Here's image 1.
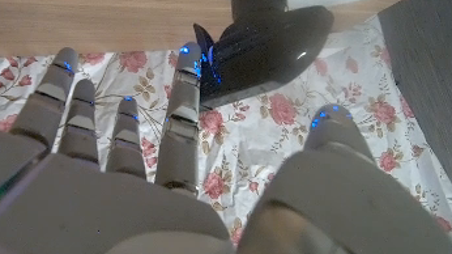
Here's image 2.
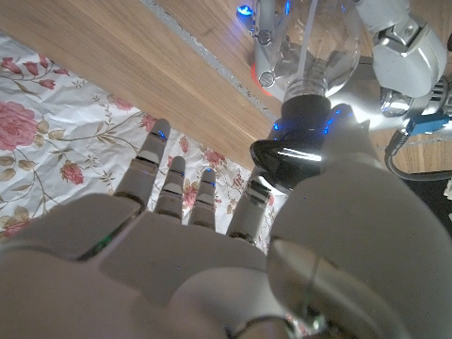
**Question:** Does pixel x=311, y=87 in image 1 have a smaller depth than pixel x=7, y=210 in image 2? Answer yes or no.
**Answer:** No.

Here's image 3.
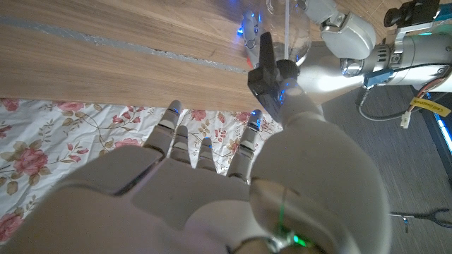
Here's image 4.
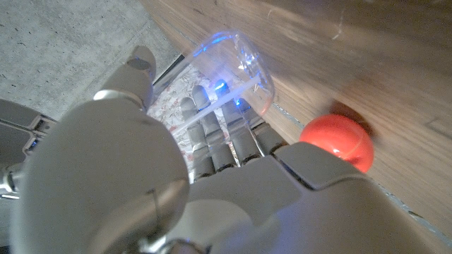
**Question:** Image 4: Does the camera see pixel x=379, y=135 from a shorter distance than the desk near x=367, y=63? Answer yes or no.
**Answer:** No.

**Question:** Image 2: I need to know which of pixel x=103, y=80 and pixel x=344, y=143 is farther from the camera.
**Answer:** pixel x=103, y=80

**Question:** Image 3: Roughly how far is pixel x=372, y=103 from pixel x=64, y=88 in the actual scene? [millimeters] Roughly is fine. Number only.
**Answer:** 2150

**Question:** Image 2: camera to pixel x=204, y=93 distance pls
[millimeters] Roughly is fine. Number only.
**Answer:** 447

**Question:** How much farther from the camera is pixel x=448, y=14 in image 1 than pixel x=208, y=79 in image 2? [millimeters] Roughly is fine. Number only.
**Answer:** 1327

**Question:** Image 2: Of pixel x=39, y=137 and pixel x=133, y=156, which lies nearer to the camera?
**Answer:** pixel x=39, y=137

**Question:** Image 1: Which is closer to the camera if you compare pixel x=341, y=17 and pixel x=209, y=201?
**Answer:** pixel x=209, y=201

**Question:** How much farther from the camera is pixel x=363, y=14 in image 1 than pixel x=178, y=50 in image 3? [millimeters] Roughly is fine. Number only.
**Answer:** 485

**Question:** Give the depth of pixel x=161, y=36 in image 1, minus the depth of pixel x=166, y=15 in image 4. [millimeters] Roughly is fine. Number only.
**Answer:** 123

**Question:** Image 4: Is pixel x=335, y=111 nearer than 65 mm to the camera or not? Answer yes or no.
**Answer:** No.

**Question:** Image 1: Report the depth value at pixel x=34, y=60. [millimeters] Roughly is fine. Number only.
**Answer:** 486

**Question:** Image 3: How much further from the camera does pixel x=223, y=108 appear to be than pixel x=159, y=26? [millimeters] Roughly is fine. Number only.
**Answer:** 398

